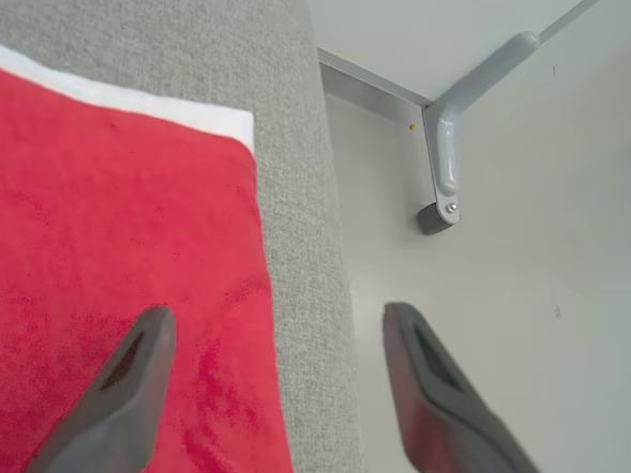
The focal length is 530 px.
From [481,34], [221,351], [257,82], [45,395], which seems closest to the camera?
[45,395]

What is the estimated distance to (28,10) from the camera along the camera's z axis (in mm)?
162

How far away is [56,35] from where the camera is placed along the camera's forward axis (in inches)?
6.48

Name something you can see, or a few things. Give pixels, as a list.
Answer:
- metal frame leg [445, 139]

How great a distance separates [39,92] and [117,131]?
0.024m

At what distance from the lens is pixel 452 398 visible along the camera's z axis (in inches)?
3.28

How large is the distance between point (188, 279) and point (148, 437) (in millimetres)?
70

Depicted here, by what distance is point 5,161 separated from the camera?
0.135m

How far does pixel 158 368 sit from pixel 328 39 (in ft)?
2.382

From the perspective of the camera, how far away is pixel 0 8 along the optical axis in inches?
6.10

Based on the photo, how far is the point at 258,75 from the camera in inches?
8.78

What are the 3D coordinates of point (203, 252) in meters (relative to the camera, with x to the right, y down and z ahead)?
(-0.034, 0.005, 0.158)

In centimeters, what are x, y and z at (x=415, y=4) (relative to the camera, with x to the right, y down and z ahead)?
(12.7, -29.9, 72.5)

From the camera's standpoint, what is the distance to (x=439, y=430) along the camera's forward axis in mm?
81

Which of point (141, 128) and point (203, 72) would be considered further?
point (203, 72)

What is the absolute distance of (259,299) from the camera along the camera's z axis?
164mm
